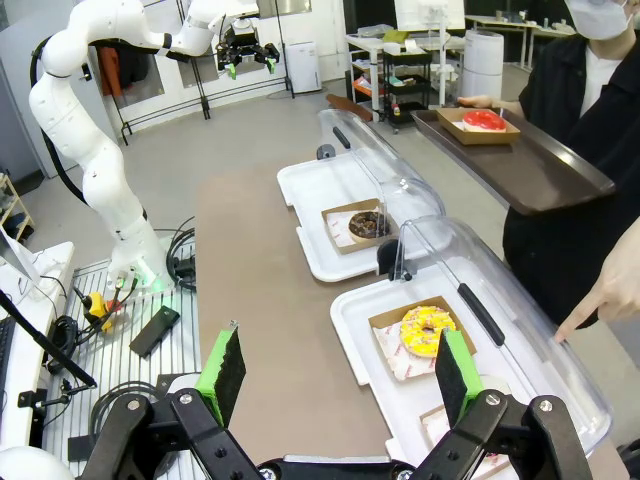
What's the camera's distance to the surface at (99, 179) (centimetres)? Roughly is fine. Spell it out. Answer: seventy-two centimetres
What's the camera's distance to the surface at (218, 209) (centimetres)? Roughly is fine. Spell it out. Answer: ninety-five centimetres
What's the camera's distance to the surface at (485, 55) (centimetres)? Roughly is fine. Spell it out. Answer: two hundred seventy-two centimetres
